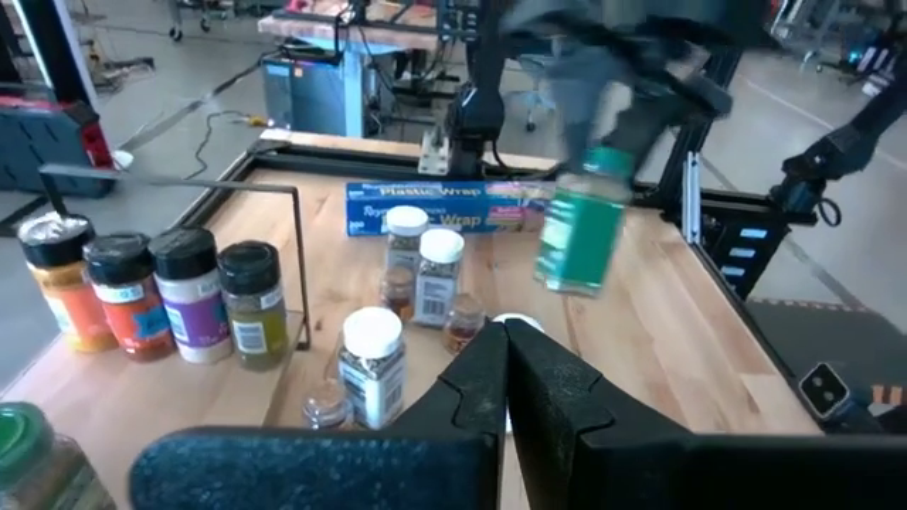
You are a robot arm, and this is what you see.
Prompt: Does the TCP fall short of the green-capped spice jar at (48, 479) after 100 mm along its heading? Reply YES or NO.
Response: NO

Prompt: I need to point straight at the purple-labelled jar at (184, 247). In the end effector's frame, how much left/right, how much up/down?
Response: 21.1 cm left and 5.1 cm down

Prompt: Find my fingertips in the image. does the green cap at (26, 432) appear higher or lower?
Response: lower

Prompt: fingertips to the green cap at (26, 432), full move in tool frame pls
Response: 21.4 cm left, 9.5 cm down and 7.7 cm forward

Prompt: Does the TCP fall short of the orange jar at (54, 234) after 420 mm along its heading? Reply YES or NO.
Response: NO

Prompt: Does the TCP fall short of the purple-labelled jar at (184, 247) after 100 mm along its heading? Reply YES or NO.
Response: YES

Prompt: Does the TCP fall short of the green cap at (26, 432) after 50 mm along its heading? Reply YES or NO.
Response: YES

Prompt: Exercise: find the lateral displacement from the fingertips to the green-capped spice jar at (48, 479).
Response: 21.0 cm left

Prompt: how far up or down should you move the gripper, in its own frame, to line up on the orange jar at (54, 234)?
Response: 4.1 cm down

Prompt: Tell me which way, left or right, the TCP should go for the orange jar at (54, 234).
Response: left

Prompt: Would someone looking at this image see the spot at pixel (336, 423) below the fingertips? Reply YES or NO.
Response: YES

